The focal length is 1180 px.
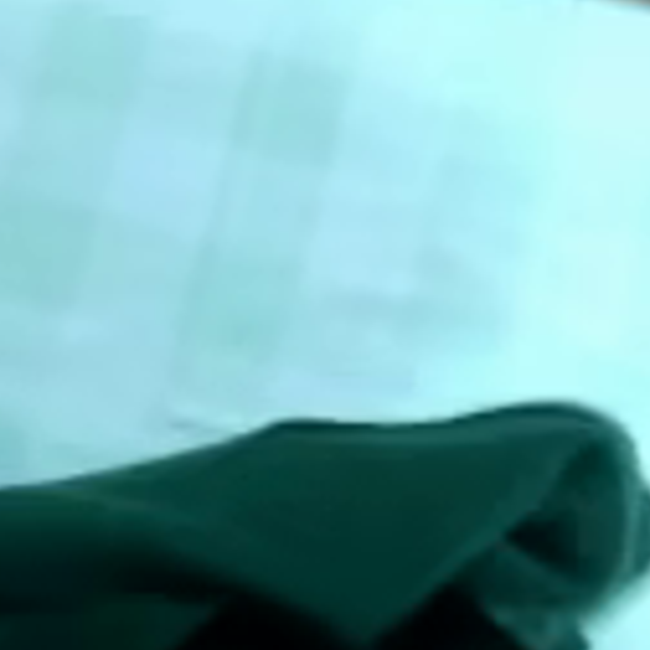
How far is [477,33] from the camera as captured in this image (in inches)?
18.32

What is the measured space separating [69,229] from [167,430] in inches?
3.33

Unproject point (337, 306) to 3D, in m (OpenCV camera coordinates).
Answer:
(0.005, -0.007, 0.441)

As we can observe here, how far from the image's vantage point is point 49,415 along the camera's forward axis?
1.410 ft

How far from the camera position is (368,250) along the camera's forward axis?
0.45 metres

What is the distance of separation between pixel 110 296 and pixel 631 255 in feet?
0.64

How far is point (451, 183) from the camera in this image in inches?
17.78

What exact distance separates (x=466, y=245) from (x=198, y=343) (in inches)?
4.22

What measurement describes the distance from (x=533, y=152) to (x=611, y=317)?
0.07m

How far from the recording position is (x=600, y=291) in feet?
1.45

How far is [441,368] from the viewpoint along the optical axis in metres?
0.44

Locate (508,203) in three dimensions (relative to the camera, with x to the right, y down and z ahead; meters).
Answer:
(0.070, -0.046, 0.450)

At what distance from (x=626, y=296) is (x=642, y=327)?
0.51 inches

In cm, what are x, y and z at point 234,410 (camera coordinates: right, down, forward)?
(-3.3, 3.1, 43.2)

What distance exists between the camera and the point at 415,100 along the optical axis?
18.04 inches

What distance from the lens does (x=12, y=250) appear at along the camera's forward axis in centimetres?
44.1

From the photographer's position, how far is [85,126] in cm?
45.0
